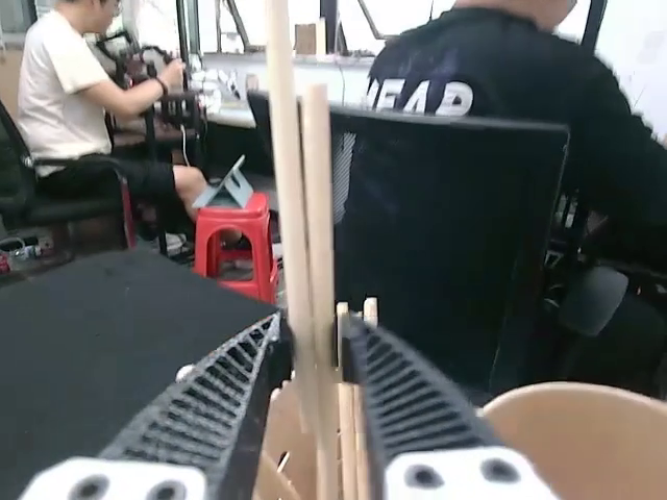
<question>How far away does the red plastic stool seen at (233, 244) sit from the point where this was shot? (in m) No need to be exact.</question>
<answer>1.79 m</answer>
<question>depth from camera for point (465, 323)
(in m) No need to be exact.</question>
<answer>0.57 m</answer>
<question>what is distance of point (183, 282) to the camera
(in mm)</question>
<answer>570 mm</answer>
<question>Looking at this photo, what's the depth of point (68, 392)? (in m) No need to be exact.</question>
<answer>0.40 m</answer>
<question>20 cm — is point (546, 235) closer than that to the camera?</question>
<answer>nope</answer>
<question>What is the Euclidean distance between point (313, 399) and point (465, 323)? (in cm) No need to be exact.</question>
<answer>46 cm</answer>
